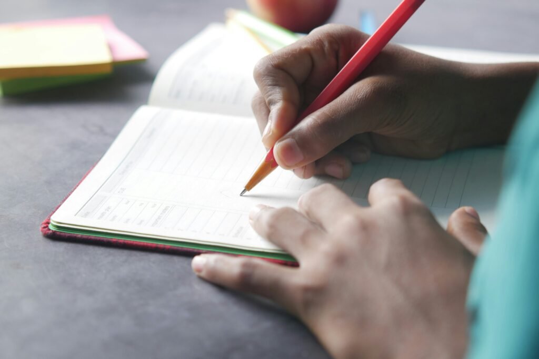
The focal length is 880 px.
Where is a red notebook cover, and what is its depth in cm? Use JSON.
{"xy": [122, 243], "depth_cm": 38.2}
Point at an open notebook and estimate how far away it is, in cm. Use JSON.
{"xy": [218, 160], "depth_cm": 44.3}
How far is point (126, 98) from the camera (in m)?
0.531
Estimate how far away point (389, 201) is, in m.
0.358
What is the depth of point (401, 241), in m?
0.342
